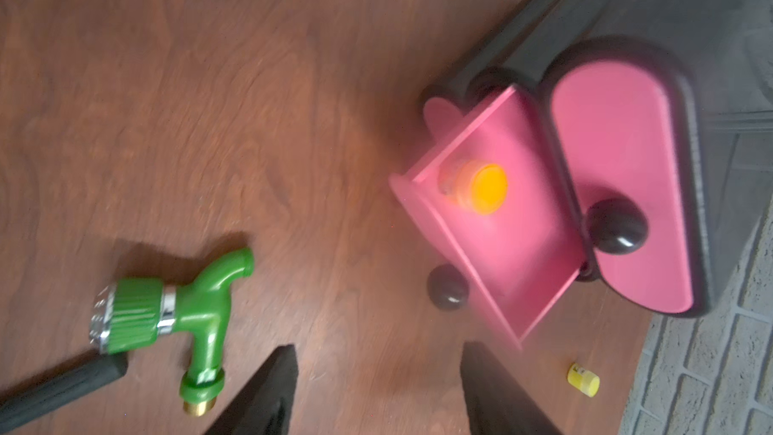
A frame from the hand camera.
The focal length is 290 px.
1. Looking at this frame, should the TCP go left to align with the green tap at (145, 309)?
yes
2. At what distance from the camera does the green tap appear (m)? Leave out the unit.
0.166
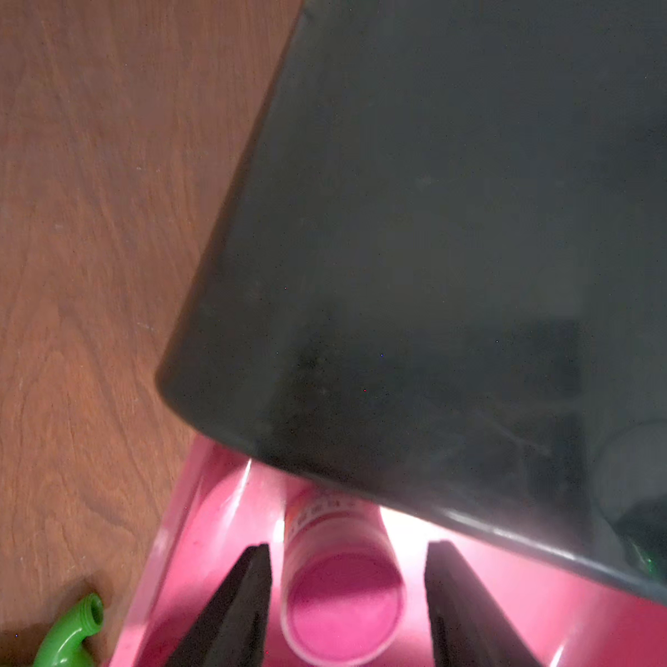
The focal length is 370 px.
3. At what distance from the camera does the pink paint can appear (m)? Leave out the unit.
0.098
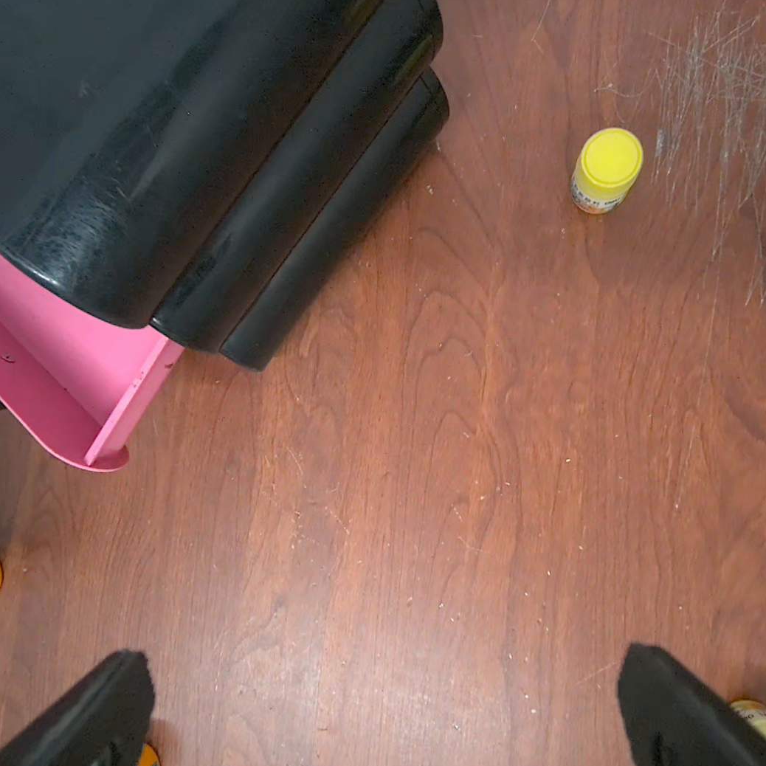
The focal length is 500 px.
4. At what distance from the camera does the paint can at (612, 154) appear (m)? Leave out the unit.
0.276
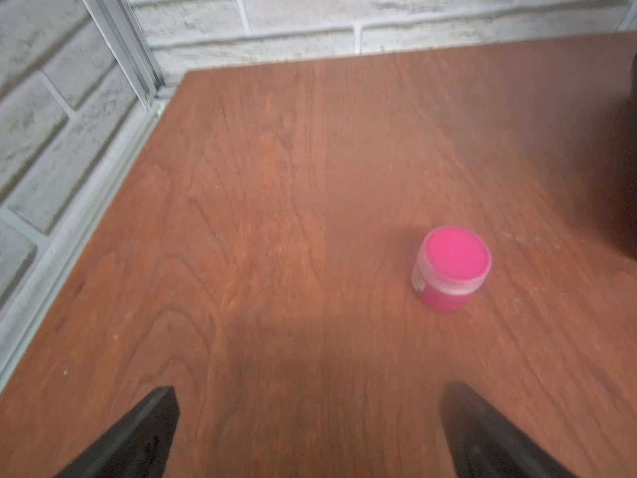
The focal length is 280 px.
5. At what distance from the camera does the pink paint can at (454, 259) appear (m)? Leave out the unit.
0.141
